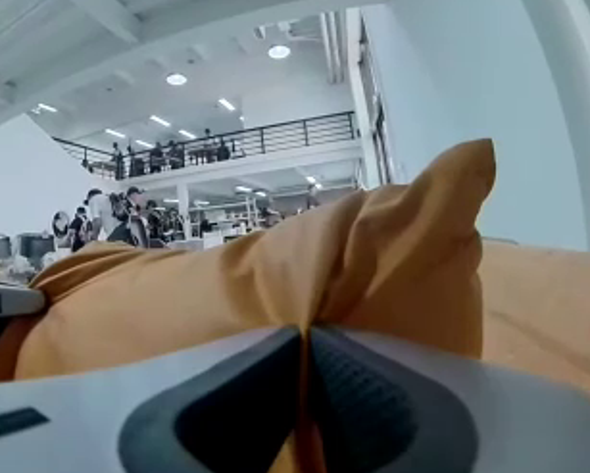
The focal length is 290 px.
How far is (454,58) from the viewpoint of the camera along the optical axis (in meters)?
0.936

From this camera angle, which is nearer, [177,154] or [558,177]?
[558,177]

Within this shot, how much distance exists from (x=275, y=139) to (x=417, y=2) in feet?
13.581

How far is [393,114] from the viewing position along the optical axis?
2.425 m

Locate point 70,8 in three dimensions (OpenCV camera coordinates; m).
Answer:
(-1.723, -1.607, 1.400)

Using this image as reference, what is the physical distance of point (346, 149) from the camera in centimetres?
491.2

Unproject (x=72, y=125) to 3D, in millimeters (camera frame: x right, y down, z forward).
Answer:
(-4329, -1947, 4465)

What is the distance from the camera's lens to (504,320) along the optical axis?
2.692ft

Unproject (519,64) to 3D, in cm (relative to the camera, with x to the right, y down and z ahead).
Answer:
(60.8, -43.3, 55.7)

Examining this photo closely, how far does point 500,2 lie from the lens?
526 mm

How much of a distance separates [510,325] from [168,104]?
5.185 metres

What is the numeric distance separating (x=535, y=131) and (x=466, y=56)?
469 mm

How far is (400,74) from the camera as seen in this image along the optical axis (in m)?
1.824

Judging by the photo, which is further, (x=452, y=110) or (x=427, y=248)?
(x=452, y=110)

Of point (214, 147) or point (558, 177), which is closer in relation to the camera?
point (558, 177)

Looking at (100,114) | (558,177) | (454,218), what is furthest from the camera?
(100,114)

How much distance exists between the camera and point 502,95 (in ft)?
2.268

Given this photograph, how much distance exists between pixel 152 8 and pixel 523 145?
8.233 ft

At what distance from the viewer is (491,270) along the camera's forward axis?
89.0 cm

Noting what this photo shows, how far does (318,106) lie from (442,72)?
3970 millimetres

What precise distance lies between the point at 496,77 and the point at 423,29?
72.6 cm

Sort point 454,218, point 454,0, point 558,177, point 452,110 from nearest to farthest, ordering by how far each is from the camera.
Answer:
point 454,218 < point 558,177 < point 454,0 < point 452,110

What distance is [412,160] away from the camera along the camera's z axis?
2.063 meters
